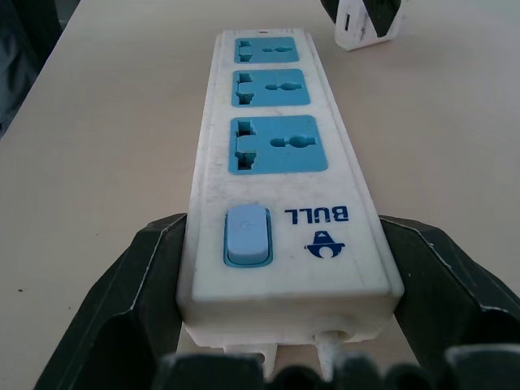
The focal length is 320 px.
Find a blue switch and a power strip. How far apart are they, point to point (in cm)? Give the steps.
Blue switch: at (248, 221), depth ≈ 8.3 cm
Power strip: at (288, 260), depth ≈ 7.8 cm
Difference across the image ≈ 1.3 cm
Depth difference = 8.3 - 7.8 = 0.5 cm
Distance = sqrt(difference across the image^2 + depth difference^2) = sqrt(1.3^2 + 0.5^2) = 1.4 cm
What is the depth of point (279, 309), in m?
0.074
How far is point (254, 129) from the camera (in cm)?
11.4
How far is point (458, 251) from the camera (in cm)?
6.6
